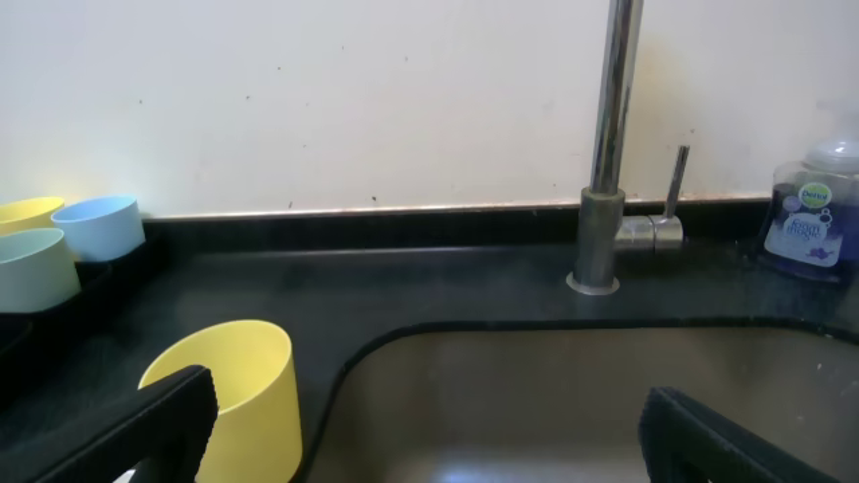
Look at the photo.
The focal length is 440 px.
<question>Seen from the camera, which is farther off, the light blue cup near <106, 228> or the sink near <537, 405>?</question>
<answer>light blue cup</answer>
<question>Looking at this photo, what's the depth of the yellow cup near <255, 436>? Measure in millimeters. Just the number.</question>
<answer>218</answer>
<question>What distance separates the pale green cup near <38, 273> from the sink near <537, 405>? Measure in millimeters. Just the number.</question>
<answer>429</answer>
